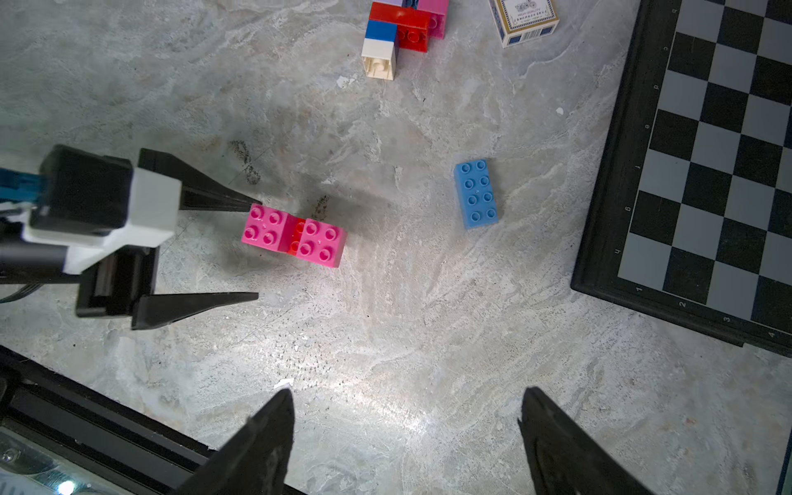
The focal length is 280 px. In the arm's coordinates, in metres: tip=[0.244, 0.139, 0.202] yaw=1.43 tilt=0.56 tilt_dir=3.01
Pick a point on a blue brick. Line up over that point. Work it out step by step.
Blue brick: at (475, 195)
Spot straight below the gripper: (406, 315)
Offset right in the image ~ 0.068 m
Offset up in the image ~ 0.115 m
Image right, in the arm's axes = (cos(yaw), sin(yaw)) = (cos(1.43), sin(1.43)) = (0.140, 0.990)
Image up, in the arm's axes = (-sin(yaw), cos(yaw)) = (-0.990, 0.140)
Move = offset right * image right + offset up * image up = 0.068 * (0.140, 0.990) + 0.115 * (-0.990, 0.140) = (-0.104, 0.083) m
Target = tip + move = (0.244, 0.139) + (-0.104, 0.083) = (0.140, 0.222) m
Distance to move = sqrt((-0.104)**2 + 0.083**2) = 0.133 m
Lined up already (within 0.02 m)? 0.133 >= 0.02, so no
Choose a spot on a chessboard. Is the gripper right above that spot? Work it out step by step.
Chessboard: at (707, 171)
Spot straight below the gripper: (406, 315)
Offset right in the image ~ 0.287 m
Offset up in the image ~ 0.135 m
Image right, in the arm's axes = (cos(yaw), sin(yaw)) = (cos(1.43), sin(1.43)) = (0.140, 0.990)
Image up, in the arm's axes = (-sin(yaw), cos(yaw)) = (-0.990, 0.140)
Move = offset right * image right + offset up * image up = 0.287 * (0.140, 0.990) + 0.135 * (-0.990, 0.140) = (-0.093, 0.303) m
Target = tip + move = (0.244, 0.139) + (-0.093, 0.303) = (0.151, 0.442) m
Distance to move = sqrt((-0.093)**2 + 0.303**2) = 0.317 m
Lined up (within 0.02 m)? 0.317 >= 0.02, so no
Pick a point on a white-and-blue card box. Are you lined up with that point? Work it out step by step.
White-and-blue card box: at (525, 19)
Spot straight below the gripper: (406, 315)
Offset right in the image ~ 0.126 m
Offset up in the image ~ 0.300 m
Image right, in the arm's axes = (cos(yaw), sin(yaw)) = (cos(1.43), sin(1.43)) = (0.140, 0.990)
Image up, in the arm's axes = (-sin(yaw), cos(yaw)) = (-0.990, 0.140)
Move = offset right * image right + offset up * image up = 0.126 * (0.140, 0.990) + 0.300 * (-0.990, 0.140) = (-0.279, 0.167) m
Target = tip + move = (0.244, 0.139) + (-0.279, 0.167) = (-0.035, 0.306) m
Distance to move = sqrt((-0.279)**2 + 0.167**2) = 0.325 m
Lined up (within 0.02 m)? 0.325 >= 0.02, so no
